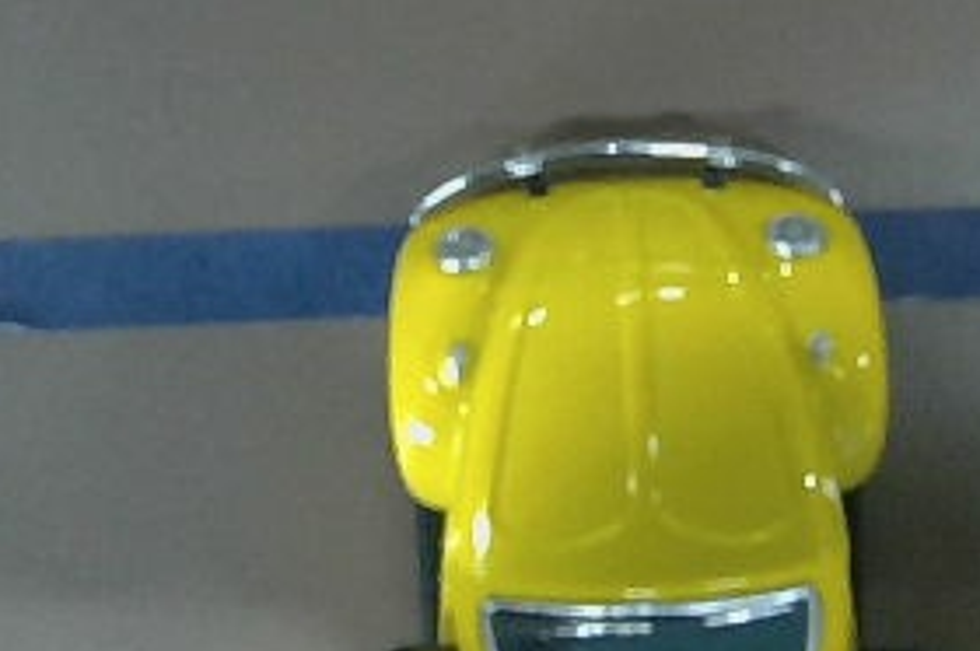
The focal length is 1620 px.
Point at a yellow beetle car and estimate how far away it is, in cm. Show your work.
Pixel: (635, 320)
Edges: (439, 568), (848, 568)
Size in pixels = 848 - 439 = 409 px
Actual size: about 3.7 cm
Distance = focal length * actual size / size in pixels = 1620 * 3.7 / 409 = 14.7 cm
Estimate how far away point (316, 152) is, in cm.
17.0
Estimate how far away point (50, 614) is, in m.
0.178
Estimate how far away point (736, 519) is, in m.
0.144
